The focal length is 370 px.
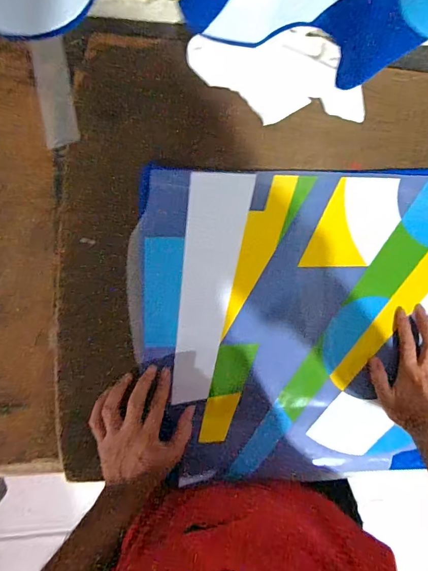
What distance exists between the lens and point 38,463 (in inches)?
22.38

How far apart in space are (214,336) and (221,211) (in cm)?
17.7

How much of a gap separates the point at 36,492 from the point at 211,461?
3.862ft

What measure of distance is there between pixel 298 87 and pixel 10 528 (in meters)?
1.609

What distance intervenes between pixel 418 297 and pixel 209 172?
36.9 centimetres

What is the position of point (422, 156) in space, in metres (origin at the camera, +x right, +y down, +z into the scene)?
(0.327, -0.203, 0.533)

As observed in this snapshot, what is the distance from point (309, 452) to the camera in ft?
1.822

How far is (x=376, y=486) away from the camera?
1.047 meters

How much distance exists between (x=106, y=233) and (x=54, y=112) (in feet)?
0.583

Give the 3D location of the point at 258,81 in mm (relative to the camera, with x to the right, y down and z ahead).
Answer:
(63, -291, 487)

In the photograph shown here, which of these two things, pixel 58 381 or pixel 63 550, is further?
pixel 58 381

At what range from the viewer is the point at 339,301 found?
54.1 centimetres

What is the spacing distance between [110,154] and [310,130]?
0.945 ft

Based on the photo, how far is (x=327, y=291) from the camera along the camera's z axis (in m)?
0.539

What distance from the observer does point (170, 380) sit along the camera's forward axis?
20.81 inches

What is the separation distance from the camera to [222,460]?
0.555 meters

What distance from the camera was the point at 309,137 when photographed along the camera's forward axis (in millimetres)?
512

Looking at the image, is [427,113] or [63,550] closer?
[63,550]

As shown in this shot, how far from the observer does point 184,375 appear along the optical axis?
1.732 feet

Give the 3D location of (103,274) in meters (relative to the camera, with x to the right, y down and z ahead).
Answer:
(-0.149, -0.018, 0.511)
